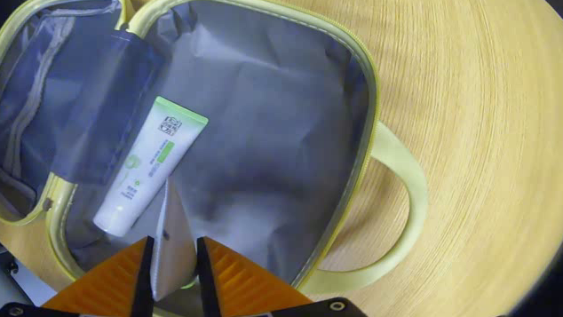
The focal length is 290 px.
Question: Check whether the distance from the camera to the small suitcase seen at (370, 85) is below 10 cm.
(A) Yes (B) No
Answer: B

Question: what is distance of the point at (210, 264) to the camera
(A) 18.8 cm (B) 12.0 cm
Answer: B

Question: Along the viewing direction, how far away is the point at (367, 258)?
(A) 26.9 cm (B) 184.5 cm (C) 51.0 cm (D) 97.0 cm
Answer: A

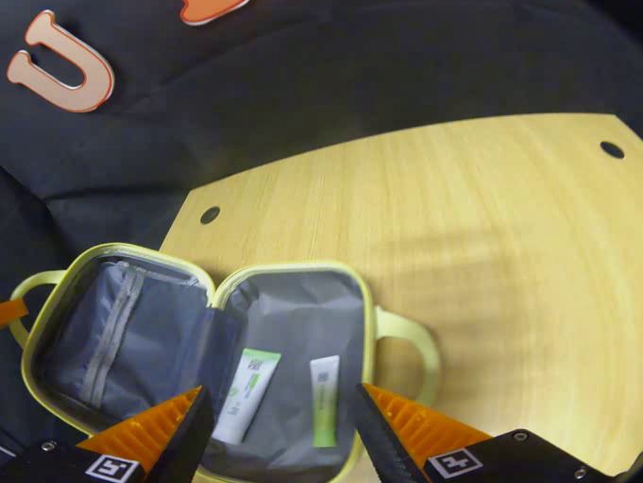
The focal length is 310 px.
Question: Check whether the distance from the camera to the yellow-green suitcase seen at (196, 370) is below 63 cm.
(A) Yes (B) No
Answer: A

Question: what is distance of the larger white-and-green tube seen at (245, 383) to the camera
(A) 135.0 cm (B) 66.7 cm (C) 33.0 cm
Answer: C

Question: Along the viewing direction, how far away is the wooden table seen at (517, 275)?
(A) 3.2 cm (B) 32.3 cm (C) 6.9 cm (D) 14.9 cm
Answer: B

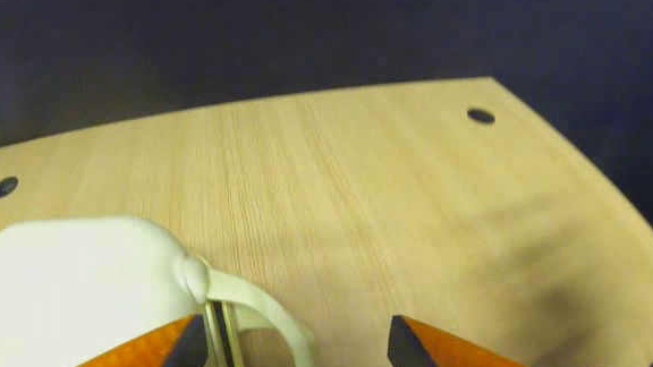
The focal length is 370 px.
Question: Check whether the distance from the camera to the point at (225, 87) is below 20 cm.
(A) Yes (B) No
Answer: B

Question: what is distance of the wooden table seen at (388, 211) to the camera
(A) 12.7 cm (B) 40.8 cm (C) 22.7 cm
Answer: B

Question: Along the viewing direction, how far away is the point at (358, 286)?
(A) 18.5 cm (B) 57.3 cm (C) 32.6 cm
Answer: C

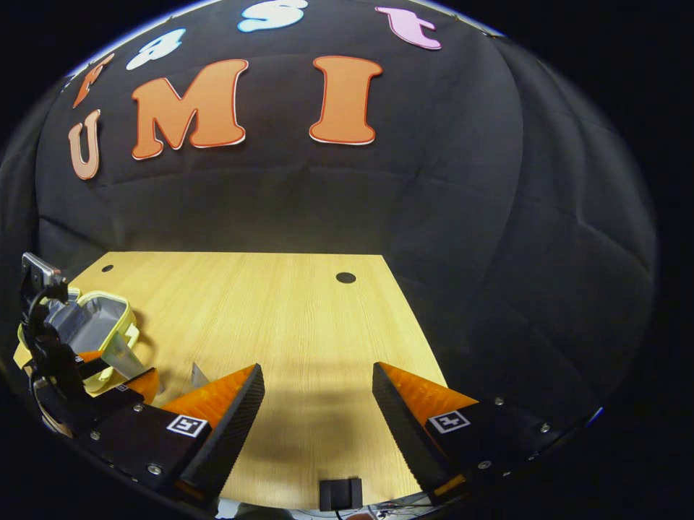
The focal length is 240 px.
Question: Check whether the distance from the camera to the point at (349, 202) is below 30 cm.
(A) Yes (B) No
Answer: B

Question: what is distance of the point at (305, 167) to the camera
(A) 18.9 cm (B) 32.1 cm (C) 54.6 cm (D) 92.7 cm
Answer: C

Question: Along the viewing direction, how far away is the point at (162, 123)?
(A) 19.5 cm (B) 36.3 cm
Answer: B

